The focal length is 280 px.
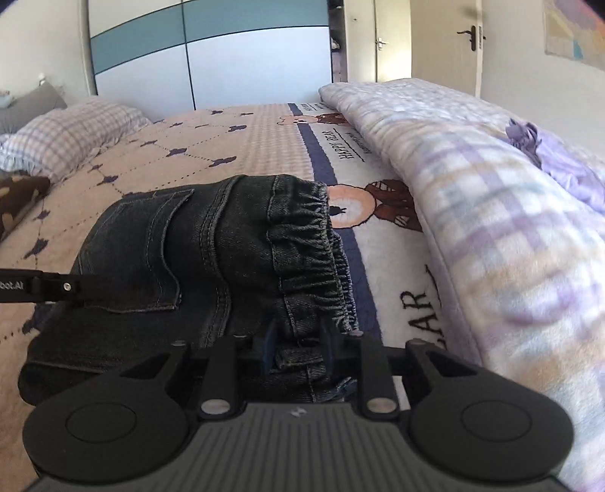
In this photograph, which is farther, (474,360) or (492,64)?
(492,64)

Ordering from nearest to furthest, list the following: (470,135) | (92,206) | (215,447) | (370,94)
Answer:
(215,447) < (470,135) < (92,206) < (370,94)

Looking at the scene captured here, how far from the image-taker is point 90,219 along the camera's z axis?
39.4cm

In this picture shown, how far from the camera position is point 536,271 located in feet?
0.38

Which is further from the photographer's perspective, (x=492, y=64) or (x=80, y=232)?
(x=492, y=64)

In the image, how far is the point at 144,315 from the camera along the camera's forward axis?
0.16 metres

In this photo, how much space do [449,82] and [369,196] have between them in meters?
1.96

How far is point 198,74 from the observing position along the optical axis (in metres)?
1.38

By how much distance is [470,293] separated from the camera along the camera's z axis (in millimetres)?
140

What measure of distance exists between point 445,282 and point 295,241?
4.03 inches

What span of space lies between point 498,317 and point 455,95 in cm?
94.8

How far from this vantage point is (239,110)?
107.9cm

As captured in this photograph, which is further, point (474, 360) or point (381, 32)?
point (381, 32)

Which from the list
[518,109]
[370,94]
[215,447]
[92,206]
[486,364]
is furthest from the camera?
[518,109]

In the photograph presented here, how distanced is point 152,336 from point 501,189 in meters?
0.26

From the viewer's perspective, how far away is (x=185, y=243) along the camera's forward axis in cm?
17.8

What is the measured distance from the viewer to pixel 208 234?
175mm

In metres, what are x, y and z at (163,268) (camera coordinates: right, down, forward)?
(-0.095, 0.008, 0.182)

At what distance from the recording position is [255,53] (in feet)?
4.37

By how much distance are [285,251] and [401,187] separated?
276 mm

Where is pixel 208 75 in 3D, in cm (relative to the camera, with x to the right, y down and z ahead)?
(-54.8, -110.0, 139.0)

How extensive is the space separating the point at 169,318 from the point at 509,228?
0.22m

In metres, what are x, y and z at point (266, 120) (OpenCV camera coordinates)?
(-0.099, -0.428, 0.813)
